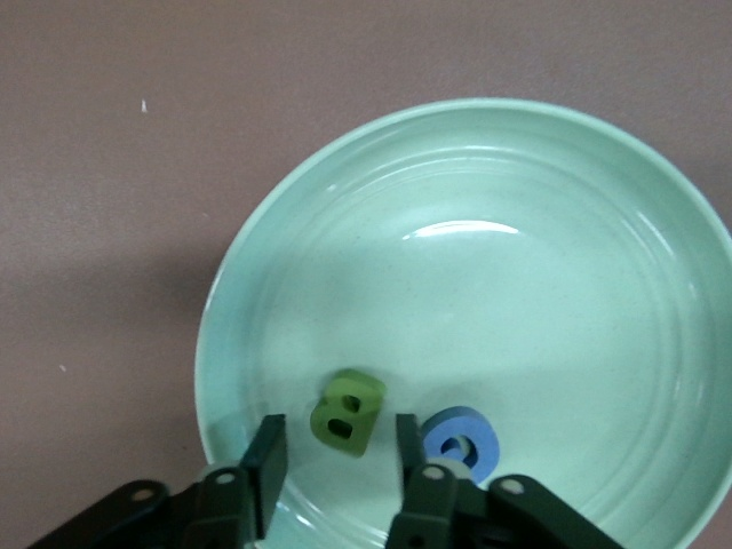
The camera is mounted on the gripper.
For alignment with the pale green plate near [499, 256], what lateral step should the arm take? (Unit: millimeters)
From here, 61 mm right.

